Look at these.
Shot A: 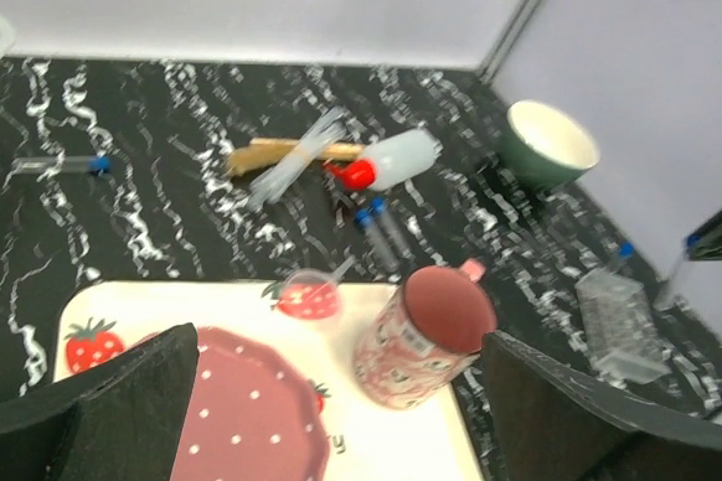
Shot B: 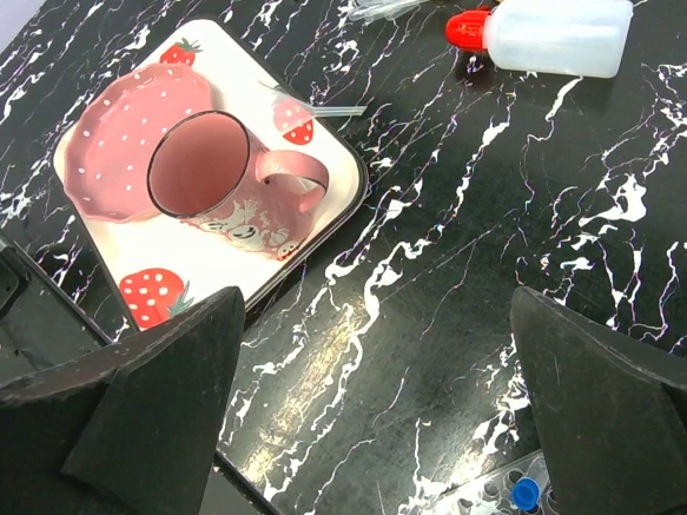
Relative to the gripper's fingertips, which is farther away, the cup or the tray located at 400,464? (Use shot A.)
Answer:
tray
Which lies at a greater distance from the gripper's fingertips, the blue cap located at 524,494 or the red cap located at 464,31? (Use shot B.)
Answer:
red cap
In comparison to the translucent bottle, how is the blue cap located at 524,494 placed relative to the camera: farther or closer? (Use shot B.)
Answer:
closer
